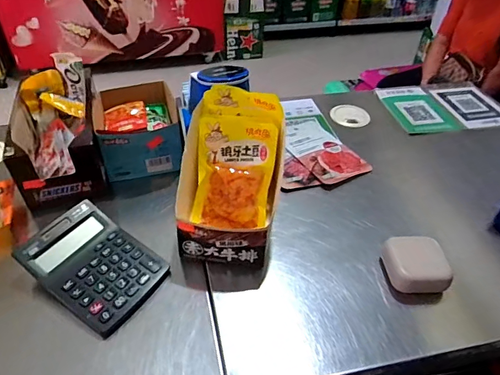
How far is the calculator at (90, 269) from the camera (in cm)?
43.1
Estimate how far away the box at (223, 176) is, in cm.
46.2
